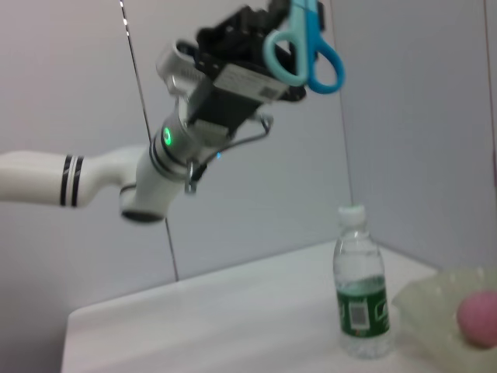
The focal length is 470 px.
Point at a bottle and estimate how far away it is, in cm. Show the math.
Location: (358, 260)
Opposite edges: (335, 285), (384, 280)
Span in the image = √((384 - 335)² + (285 - 280)²) = 49 px
Physical span ≈ 5.7 cm
Depth = focal length · physical span / span in the image = 470 · 5.7 / 49 = 54.7 cm
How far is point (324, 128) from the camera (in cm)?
99.3
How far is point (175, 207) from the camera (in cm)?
91.6
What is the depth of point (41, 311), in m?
0.844
